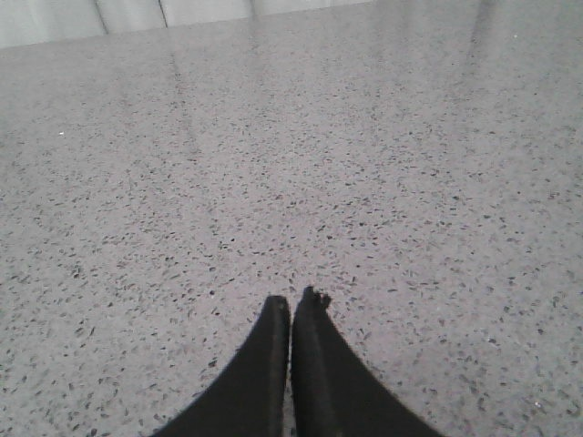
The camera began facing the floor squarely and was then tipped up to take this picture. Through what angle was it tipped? 52 deg
